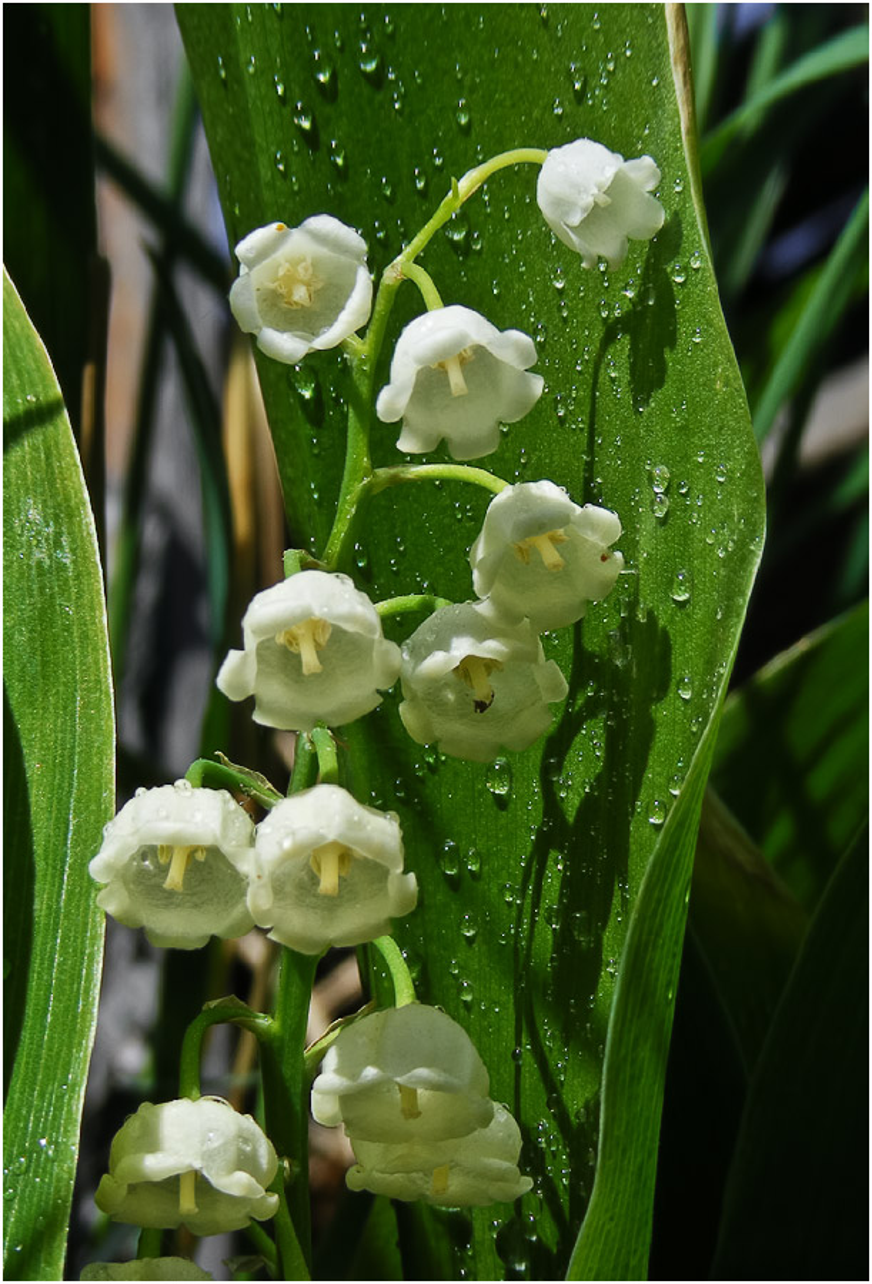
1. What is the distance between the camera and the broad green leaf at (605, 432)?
~88 mm
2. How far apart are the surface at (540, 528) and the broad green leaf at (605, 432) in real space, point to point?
~10 mm
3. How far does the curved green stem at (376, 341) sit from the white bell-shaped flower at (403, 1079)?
~34 mm
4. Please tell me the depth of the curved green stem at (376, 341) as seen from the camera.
~83 mm
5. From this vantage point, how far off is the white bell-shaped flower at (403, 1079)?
~76 mm
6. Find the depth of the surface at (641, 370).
~86 mm
